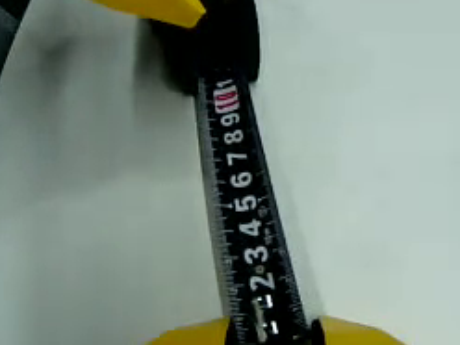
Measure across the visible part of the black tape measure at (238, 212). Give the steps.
Physical span ≈ 2.5 cm
Edges: (210, 219), (275, 203)
Apparent span = sqrt((275 - 210)^2 + (219 - 203)^2) = 67 px
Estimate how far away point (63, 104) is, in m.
0.195
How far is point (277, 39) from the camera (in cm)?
20.5
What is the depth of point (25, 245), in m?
0.150
